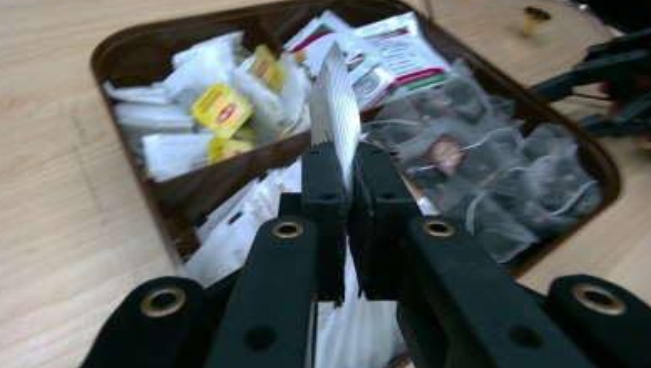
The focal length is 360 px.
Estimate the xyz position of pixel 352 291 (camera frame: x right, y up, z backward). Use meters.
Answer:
(0.012, -0.049, -0.166)

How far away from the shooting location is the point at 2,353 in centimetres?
16.6

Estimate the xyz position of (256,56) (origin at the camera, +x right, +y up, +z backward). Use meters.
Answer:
(-0.047, 0.088, -0.249)

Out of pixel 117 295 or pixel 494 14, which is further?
pixel 494 14

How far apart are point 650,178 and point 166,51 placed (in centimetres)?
40.9

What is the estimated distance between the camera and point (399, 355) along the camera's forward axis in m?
0.141

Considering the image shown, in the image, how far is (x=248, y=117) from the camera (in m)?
0.233

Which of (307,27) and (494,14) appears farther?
(494,14)

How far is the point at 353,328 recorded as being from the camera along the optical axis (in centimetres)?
15.4

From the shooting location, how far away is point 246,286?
0.061 m

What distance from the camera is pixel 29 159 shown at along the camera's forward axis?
0.233m

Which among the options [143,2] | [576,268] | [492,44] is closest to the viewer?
[576,268]

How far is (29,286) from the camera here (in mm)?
185

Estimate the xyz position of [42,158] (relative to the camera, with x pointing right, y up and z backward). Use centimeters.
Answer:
(-18.9, 1.7, -23.6)

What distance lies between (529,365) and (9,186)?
282 millimetres

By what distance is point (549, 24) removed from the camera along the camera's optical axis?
0.486 metres

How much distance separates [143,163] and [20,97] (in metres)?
0.159

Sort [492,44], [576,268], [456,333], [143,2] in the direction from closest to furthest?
[456,333] < [576,268] < [143,2] < [492,44]

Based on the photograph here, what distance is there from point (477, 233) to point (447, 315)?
13.5 cm

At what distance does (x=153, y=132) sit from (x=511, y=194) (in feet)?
0.674

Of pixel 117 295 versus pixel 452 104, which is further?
pixel 452 104

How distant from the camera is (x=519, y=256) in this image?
0.185 meters

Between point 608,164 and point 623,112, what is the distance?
0.098 metres
